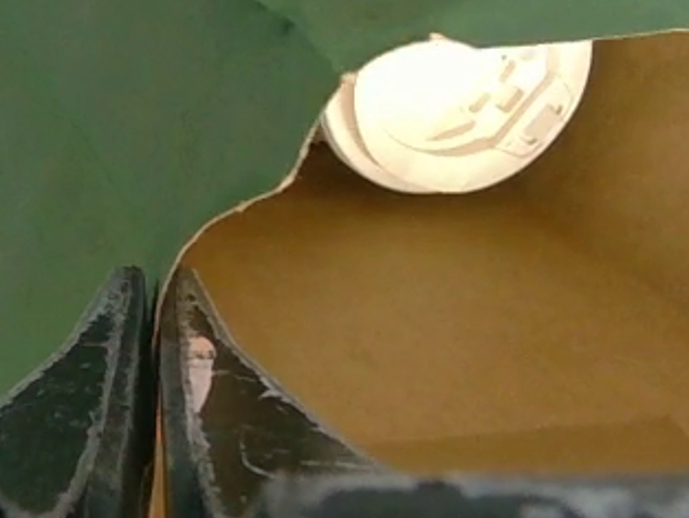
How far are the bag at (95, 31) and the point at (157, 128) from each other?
3.2 centimetres.
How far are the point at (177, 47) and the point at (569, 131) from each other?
21.5 centimetres.
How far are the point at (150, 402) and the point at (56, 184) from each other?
6.2 centimetres.
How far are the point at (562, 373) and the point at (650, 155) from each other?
7.7 centimetres.
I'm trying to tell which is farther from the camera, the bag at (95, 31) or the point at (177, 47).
The bag at (95, 31).
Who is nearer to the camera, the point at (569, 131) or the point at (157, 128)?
The point at (157, 128).
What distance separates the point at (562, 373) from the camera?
26.9 centimetres.
